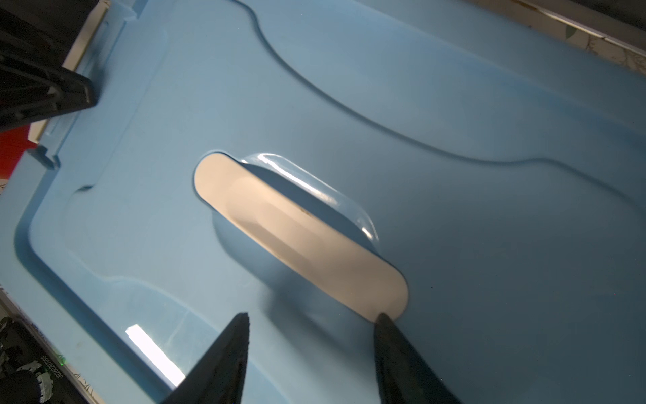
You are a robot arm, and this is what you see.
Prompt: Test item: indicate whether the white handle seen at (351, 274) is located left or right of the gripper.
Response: right

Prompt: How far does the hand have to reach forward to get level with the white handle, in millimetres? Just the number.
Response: 13

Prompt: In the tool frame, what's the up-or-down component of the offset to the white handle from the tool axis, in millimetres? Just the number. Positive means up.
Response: +14

